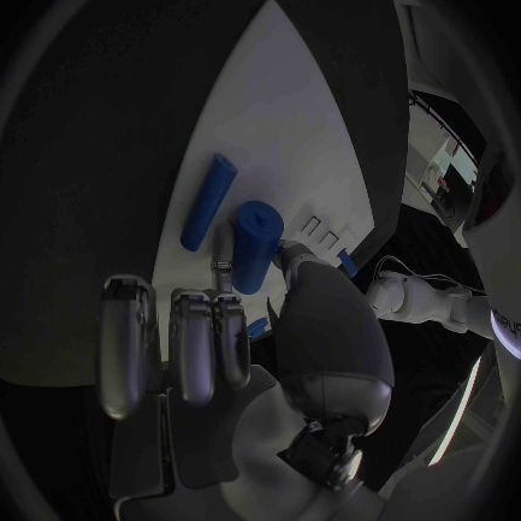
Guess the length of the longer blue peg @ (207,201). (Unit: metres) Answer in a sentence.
The physical length of the longer blue peg @ (207,201) comes to roughly 0.048 metres.
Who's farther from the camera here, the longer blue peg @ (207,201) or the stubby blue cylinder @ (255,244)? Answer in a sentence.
Between the longer blue peg @ (207,201) and the stubby blue cylinder @ (255,244), the greater distance from the camera belongs to the stubby blue cylinder.
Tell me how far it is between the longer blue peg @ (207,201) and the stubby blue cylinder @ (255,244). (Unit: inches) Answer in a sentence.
From the longer blue peg @ (207,201) to the stubby blue cylinder @ (255,244) it is 1.5 inches.
